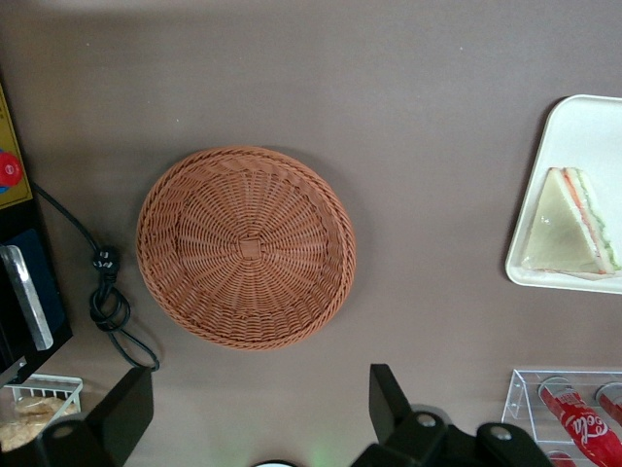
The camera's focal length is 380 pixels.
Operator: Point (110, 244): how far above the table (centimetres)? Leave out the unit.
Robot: 0.0
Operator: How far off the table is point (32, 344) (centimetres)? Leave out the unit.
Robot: 9.5
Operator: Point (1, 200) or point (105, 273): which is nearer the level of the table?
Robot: point (105, 273)
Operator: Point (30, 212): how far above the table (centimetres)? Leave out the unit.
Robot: 2.5
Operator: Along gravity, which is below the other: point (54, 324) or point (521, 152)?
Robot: point (521, 152)
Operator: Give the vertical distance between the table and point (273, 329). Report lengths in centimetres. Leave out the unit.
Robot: 4.1
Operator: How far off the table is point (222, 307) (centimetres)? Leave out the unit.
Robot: 1.9
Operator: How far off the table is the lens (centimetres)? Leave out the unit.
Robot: 51.6
